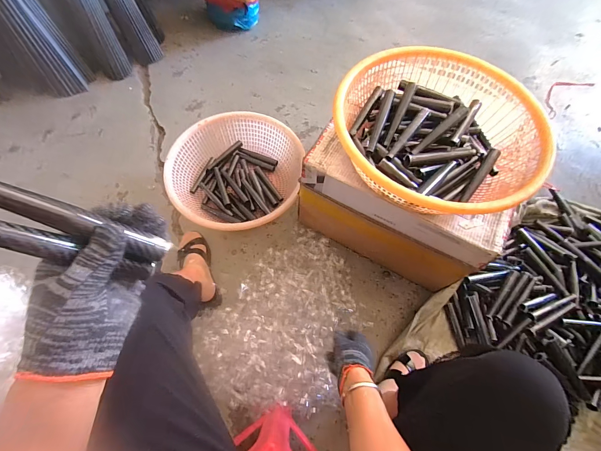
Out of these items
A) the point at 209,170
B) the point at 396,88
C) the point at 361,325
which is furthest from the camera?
the point at 209,170

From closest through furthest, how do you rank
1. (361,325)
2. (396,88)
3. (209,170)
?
(396,88) < (361,325) < (209,170)

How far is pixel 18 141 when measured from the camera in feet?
3.252

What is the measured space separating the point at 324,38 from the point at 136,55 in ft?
2.574

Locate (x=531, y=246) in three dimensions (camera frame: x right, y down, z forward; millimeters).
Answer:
(657, 62, 812)

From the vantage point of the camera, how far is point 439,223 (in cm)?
58.7

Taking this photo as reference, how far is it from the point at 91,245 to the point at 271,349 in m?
0.530

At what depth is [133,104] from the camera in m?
1.067

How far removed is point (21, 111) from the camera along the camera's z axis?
104.7 cm

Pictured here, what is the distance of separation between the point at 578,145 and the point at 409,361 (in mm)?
1012

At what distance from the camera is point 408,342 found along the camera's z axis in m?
0.759

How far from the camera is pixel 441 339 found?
2.488 ft

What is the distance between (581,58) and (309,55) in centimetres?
114.9

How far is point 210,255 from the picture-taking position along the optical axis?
0.853m

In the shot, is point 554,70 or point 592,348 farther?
point 554,70

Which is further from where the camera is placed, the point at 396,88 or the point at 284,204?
the point at 284,204

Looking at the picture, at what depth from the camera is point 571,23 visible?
129.1 cm

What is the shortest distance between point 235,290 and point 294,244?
210mm

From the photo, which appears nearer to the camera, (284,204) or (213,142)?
(284,204)

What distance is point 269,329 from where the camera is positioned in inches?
27.05

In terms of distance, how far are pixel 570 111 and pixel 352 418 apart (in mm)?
1376

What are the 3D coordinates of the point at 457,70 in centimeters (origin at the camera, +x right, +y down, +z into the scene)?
(34.8, -34.4, 63.8)

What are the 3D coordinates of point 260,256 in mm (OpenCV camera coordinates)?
(-121, 94, 856)
